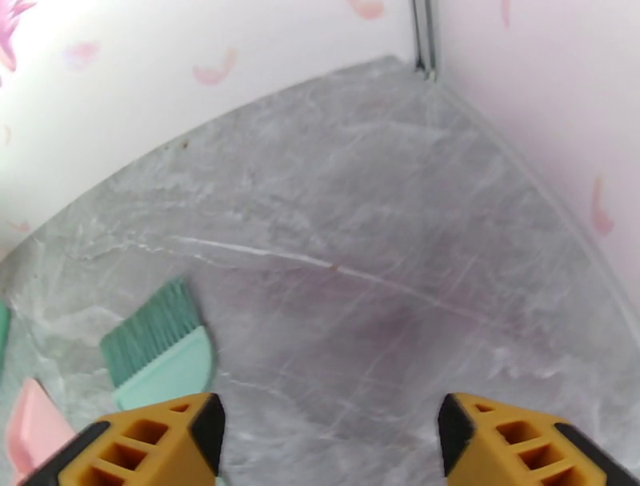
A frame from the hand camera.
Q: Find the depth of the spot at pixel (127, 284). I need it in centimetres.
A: 31.0 centimetres.
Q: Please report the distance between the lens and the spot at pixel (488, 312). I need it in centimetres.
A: 21.9 centimetres.
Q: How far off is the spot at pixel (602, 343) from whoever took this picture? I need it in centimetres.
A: 17.8 centimetres.
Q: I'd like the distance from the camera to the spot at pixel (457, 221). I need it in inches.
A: 10.5 inches.
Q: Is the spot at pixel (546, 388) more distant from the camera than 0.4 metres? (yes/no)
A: No.
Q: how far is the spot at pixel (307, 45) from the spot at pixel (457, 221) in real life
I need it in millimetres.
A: 326 millimetres.
